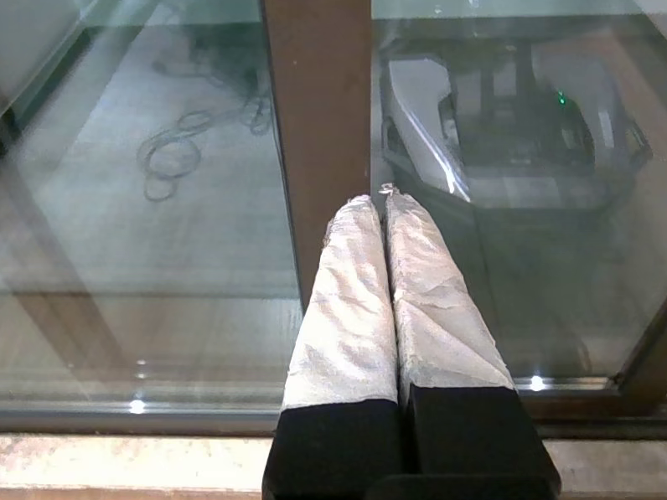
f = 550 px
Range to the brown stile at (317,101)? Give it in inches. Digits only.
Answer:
17.8
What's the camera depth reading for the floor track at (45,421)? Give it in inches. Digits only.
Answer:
37.6
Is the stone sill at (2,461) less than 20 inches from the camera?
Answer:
no
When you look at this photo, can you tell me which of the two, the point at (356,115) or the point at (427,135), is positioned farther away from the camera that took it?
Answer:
point at (427,135)
